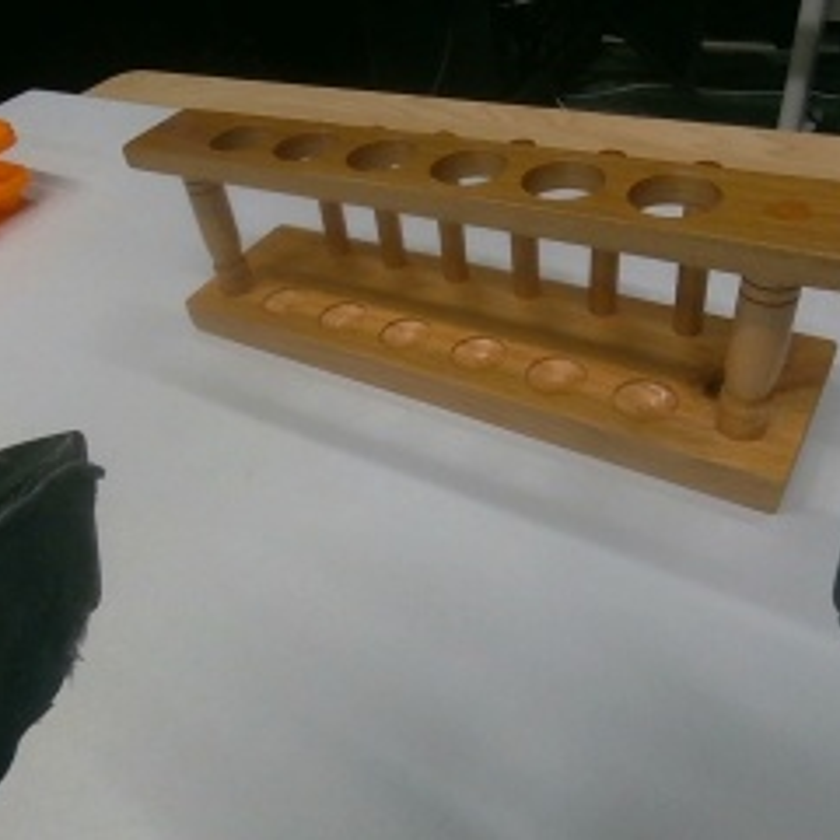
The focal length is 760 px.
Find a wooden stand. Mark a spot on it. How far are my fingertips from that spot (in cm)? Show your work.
Where the fingertips would meet: at (447, 463), depth: about 11.2 cm
Wooden stand: at (673, 390), depth: about 24.1 cm
Ahead = object depth - fingertip depth = 24.1 - 11.2 = 12.9 cm
Right of the fingertips: about 8.2 cm
Down from the fingertips: about -1.6 cm
Total distance = sqrt(ahead^2 + right^2 + down^2) = sqrt(12.9^2 + 8.2^2 + (-1.6)^2) = 15.4 cm
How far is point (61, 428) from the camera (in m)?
0.302
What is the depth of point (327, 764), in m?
0.188
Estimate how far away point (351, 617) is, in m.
0.218
